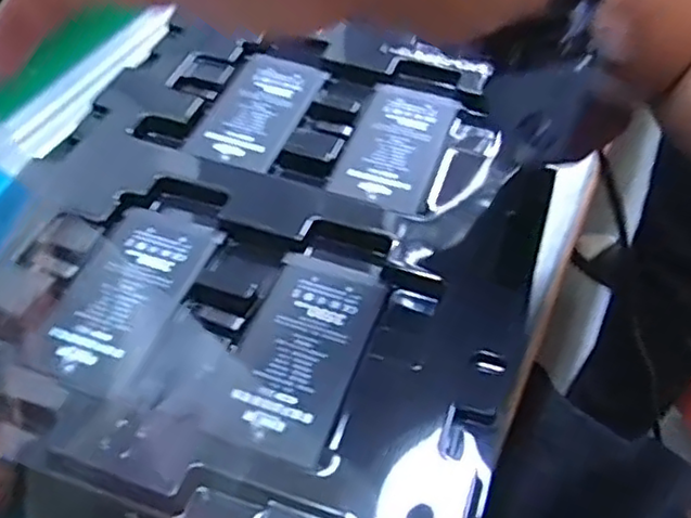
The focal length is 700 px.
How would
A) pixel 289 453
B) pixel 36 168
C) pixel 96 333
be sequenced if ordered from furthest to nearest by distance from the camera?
pixel 36 168
pixel 96 333
pixel 289 453

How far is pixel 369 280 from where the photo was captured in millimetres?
280

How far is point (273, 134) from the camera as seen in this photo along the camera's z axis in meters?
0.338

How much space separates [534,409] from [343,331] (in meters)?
0.286

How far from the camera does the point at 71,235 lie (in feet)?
0.945

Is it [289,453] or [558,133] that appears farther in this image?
[289,453]

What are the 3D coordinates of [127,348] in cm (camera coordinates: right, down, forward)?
(-7.9, 3.2, 25.3)

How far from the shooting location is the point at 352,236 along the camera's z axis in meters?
0.296

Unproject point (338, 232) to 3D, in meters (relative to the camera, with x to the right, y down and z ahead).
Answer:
(-0.003, -0.011, 0.297)

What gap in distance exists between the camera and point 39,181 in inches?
11.92

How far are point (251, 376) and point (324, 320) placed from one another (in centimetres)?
3.6

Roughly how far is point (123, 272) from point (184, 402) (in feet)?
0.223

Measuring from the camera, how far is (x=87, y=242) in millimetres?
287

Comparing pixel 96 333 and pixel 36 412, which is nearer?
pixel 36 412

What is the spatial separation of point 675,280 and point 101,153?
721 mm

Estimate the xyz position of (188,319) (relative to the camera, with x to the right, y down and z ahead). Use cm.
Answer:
(-5.9, 2.3, 26.2)

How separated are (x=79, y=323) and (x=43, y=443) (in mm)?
50

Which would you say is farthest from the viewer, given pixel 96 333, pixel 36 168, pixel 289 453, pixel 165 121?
pixel 165 121

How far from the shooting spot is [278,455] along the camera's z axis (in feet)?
0.745

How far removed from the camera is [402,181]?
320 millimetres

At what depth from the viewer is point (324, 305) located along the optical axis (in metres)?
0.270

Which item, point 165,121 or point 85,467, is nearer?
point 85,467

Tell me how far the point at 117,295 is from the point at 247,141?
0.105m
